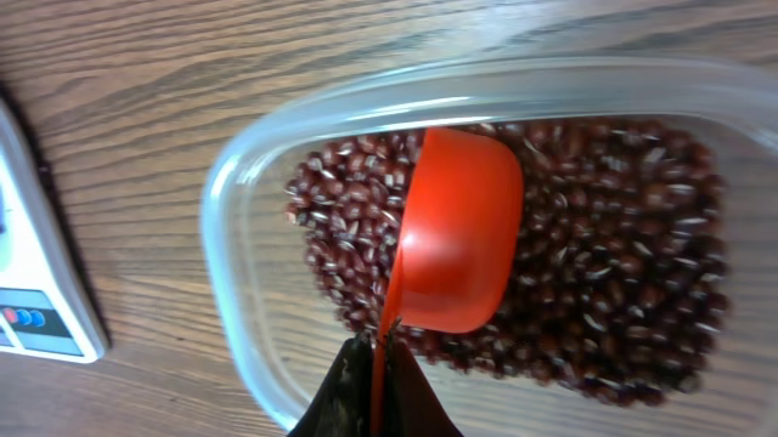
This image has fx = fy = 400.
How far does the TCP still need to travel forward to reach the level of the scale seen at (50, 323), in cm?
13.3 centimeters along the approach axis.
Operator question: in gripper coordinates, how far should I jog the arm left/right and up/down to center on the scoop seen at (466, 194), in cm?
In the end effector's frame, pointing the fingers straight at the scoop seen at (466, 194) calls for a shift of 2.1 centimeters to the right and 3.4 centimeters up.
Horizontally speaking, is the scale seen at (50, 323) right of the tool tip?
no
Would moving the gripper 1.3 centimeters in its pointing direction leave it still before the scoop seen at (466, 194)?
yes
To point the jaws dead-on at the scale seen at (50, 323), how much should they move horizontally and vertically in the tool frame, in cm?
Move the gripper 22.3 centimeters to the left and 10.1 centimeters down.
